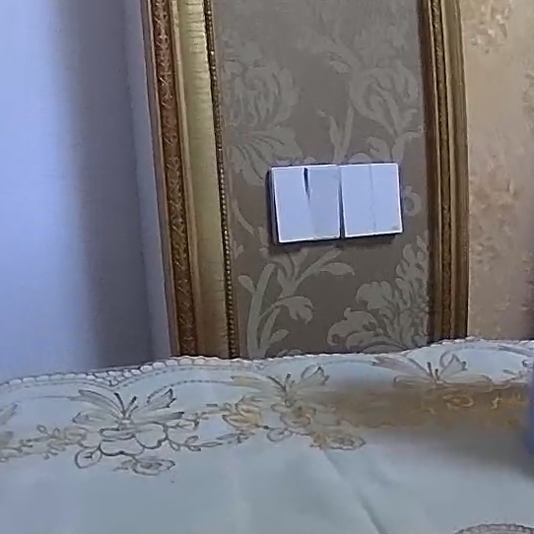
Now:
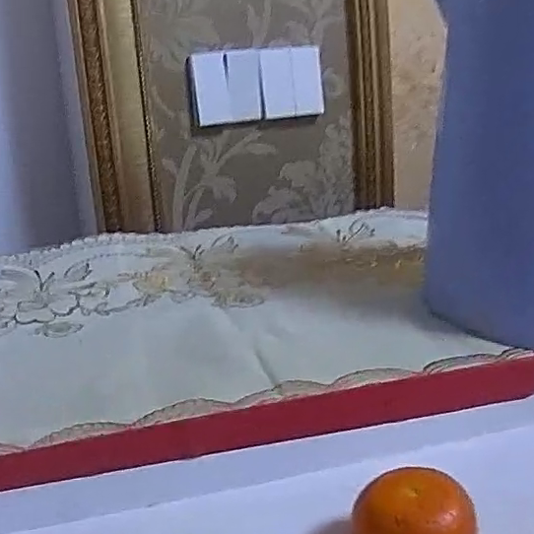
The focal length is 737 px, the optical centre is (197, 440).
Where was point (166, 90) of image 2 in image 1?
[246, 204]
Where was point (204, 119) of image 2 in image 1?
[283, 236]
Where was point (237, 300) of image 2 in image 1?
[337, 441]
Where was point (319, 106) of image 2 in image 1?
[397, 226]
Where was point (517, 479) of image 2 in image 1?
out of view
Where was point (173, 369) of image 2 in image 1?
[277, 520]
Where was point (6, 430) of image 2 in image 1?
out of view
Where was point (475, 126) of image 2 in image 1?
out of view
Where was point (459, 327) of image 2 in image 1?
out of view
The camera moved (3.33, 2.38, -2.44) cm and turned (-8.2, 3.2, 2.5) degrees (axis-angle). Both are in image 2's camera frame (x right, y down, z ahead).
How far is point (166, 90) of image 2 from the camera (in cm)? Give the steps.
In image 1: (246, 204)
Lens distortion: too large to triangulate
Depth by eye ≈ 78.1 cm
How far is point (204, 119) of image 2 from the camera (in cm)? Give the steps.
In image 1: (283, 236)
Lens distortion: too large to triangulate
Depth by eye ≈ 80.9 cm
